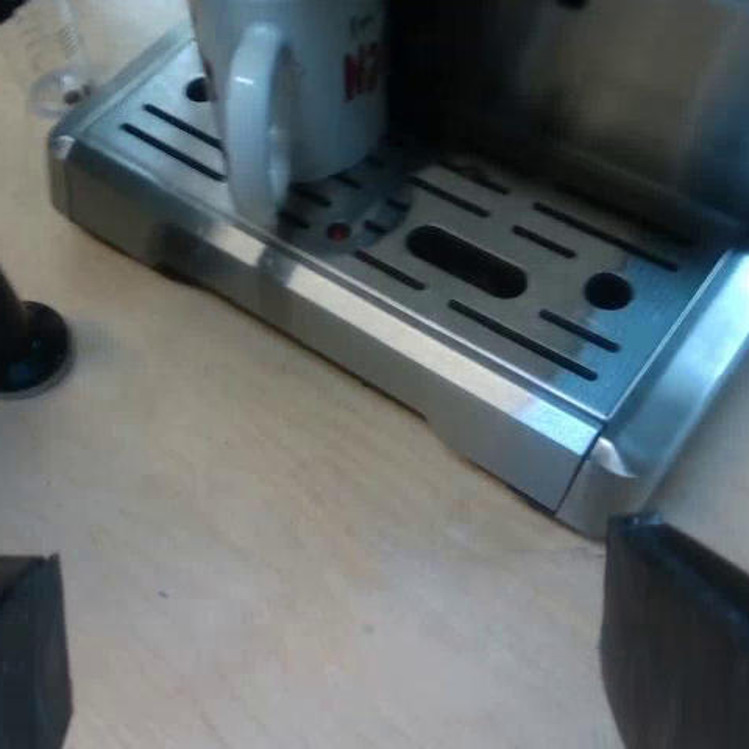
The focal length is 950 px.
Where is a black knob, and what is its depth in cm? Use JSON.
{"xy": [16, 351], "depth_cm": 43.7}
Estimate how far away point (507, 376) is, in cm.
36.6
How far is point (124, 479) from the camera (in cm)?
41.8
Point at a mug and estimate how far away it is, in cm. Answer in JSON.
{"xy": [294, 69], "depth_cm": 37.2}
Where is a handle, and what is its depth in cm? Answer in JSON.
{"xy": [259, 92], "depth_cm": 34.4}
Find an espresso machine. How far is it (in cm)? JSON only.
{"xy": [560, 250], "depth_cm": 39.9}
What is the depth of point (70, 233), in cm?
49.7
